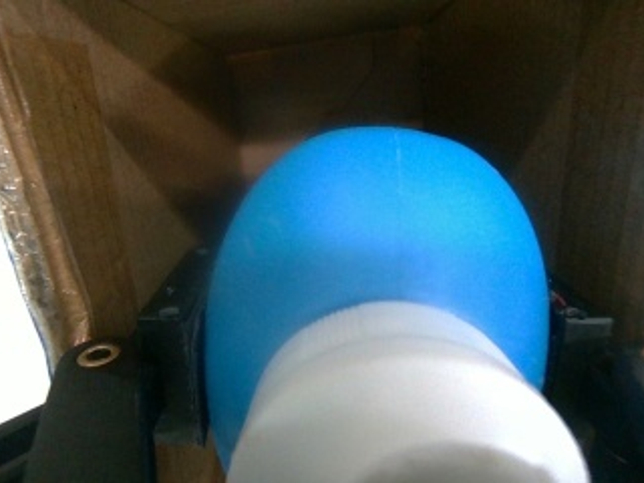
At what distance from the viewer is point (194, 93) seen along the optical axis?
0.144 m

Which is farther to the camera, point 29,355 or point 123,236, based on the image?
point 29,355

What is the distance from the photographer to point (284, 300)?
0.072 metres

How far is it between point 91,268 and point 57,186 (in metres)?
0.014

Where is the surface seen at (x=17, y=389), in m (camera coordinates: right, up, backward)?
(-0.201, -0.097, -0.279)

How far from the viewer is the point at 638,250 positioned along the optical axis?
7.2 centimetres

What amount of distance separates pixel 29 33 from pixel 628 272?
9.5 cm

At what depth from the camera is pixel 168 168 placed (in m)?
0.101

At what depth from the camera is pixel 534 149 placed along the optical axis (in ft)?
0.339

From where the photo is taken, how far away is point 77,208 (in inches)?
2.82

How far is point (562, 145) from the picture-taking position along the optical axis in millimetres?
91

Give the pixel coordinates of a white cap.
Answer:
(401, 393)

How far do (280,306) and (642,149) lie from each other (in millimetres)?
62

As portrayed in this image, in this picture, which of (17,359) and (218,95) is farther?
(17,359)

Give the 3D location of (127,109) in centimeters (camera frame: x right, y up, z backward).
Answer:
(-4.3, 2.9, -9.4)

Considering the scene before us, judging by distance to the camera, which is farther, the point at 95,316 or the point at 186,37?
the point at 186,37

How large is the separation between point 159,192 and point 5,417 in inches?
11.44

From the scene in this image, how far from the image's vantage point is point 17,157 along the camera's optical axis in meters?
0.060
